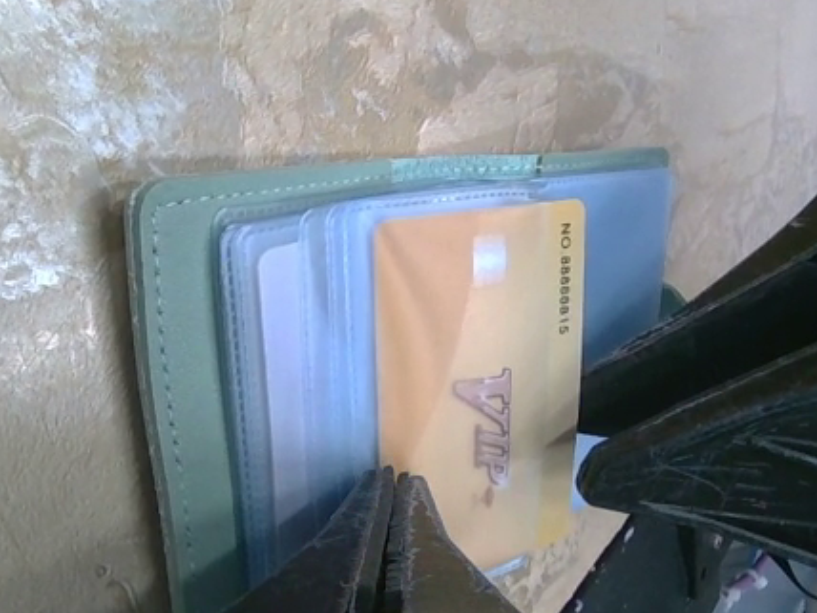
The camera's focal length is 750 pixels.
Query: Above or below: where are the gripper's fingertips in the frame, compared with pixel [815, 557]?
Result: Above.
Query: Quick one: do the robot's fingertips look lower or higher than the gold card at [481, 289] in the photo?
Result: Lower.
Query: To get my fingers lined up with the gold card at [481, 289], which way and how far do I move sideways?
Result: Right 0.018 m.
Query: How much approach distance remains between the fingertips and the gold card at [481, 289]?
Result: 0.030 m.
